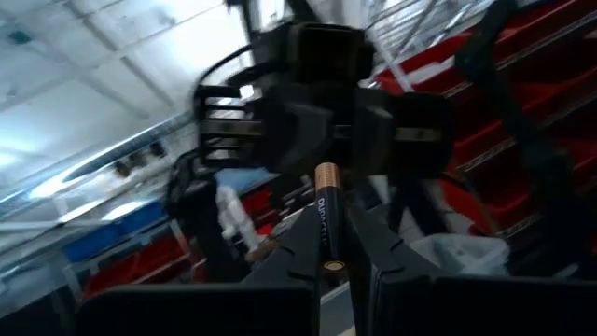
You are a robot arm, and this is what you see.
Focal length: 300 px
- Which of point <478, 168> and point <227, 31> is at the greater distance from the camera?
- point <227, 31>
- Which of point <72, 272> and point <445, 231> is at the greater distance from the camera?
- point <72, 272>
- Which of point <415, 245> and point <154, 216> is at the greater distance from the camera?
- point <154, 216>
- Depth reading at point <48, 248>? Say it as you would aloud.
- twelve feet
